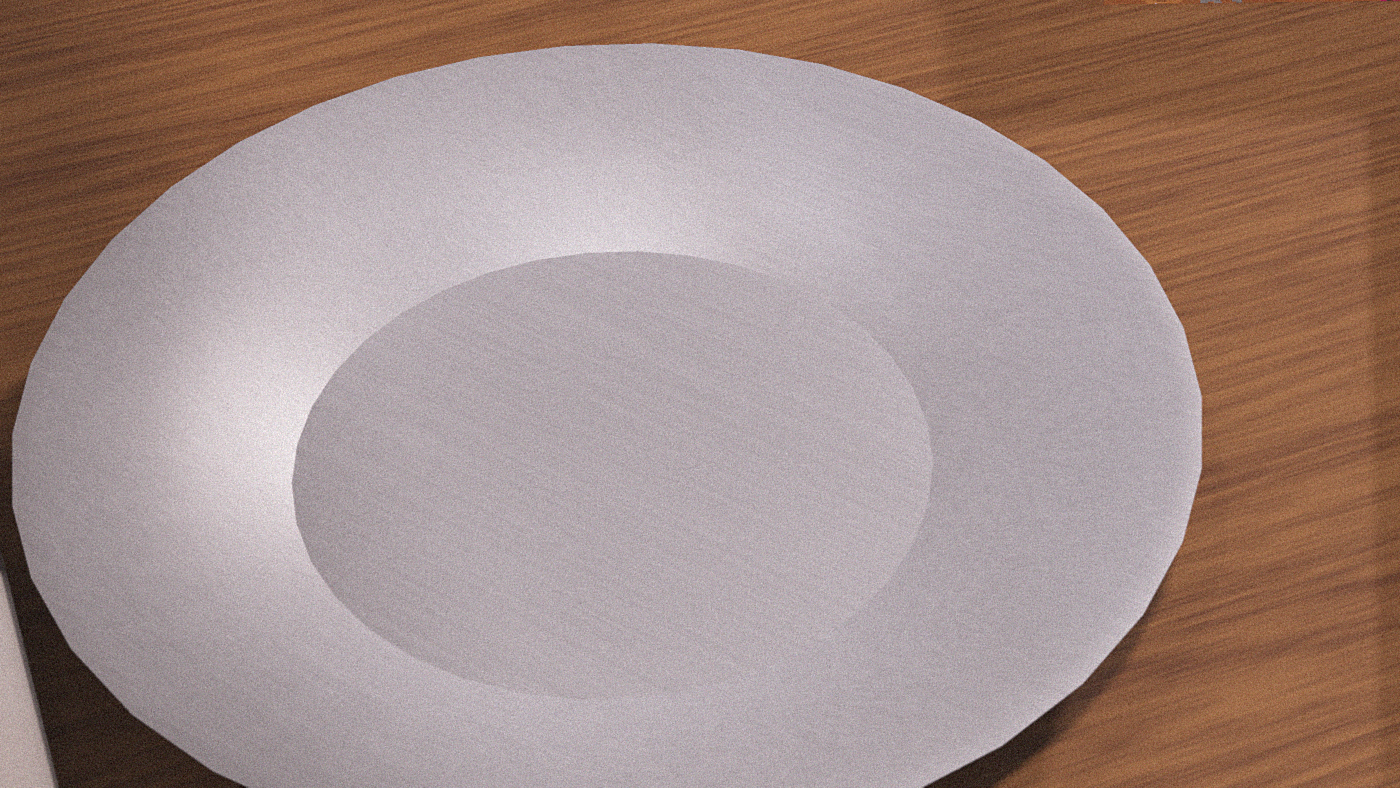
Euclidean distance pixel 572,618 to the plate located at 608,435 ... 0.032 m
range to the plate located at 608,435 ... 0.316 m
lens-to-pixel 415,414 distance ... 0.319 m
